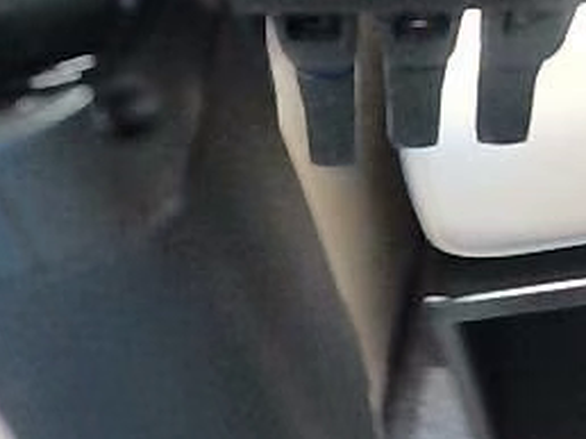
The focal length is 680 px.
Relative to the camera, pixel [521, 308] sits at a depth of 14.8 inches.
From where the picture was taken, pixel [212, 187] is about 2.5 inches away.
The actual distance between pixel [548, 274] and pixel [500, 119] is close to 10.5 inches.
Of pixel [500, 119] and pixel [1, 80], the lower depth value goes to pixel [1, 80].
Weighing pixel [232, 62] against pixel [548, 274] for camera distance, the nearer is pixel [232, 62].
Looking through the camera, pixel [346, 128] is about 5.8 inches away.
